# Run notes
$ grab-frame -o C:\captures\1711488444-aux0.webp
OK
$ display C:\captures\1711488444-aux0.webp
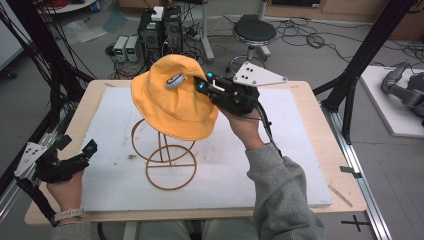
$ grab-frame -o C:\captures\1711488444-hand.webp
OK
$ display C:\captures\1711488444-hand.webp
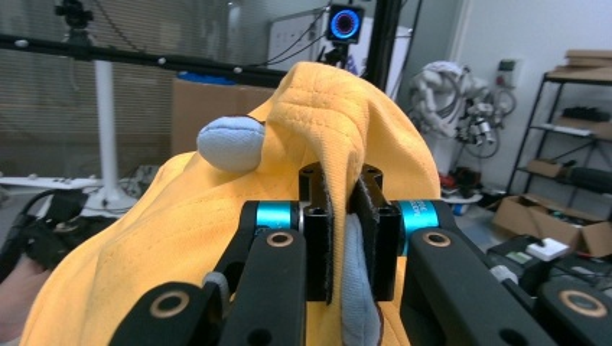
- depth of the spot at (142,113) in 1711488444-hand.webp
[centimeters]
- roughly 229 cm
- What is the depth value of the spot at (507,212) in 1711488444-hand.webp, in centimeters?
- roughly 233 cm
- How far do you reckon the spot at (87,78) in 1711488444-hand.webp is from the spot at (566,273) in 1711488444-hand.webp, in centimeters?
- roughly 295 cm
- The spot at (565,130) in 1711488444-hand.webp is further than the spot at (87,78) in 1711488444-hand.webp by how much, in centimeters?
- roughly 38 cm
